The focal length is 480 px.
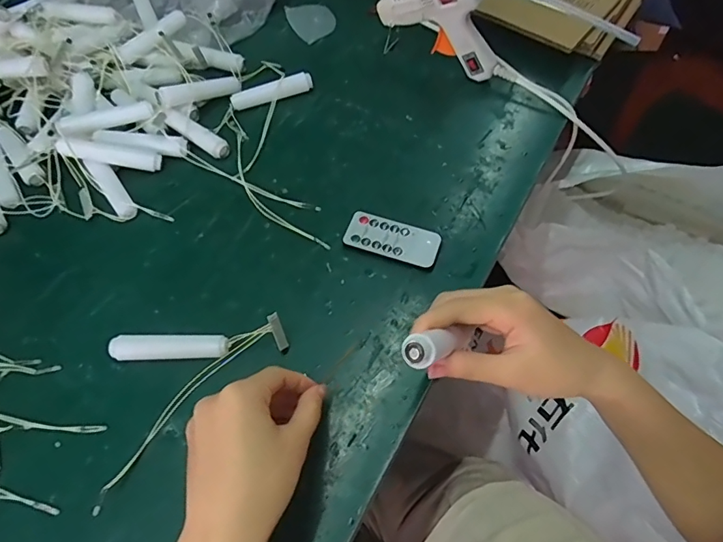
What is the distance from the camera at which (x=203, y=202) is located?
18.53 inches

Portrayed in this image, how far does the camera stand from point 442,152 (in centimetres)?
49.0

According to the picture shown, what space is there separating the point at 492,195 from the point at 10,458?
17.72 inches

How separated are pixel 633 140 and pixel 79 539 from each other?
1709 mm

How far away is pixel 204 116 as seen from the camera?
1.740ft

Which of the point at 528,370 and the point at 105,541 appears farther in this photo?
the point at 105,541

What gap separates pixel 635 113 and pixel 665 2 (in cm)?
29.4

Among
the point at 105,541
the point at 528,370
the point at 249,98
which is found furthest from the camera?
the point at 249,98

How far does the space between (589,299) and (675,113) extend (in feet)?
3.09

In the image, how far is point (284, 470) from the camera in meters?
0.28

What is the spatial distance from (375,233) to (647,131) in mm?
1374

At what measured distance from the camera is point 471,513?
0.51m

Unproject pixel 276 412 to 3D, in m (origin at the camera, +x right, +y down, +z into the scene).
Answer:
(-0.060, 0.100, 0.338)

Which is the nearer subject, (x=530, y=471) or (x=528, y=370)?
(x=528, y=370)

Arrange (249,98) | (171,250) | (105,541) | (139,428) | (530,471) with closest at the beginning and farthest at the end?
(105,541) < (139,428) < (171,250) < (249,98) < (530,471)

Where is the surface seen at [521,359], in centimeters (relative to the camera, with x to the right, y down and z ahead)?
(9.9, 5.5, 29.1)

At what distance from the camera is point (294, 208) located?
1.501 ft

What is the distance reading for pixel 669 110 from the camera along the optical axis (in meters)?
1.30

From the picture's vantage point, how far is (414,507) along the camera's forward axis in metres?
0.57

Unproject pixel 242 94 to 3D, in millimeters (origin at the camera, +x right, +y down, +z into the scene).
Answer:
(-128, -191, 521)

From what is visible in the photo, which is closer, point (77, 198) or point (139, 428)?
point (139, 428)

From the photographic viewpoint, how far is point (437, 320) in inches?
11.72

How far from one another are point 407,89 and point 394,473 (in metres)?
0.47
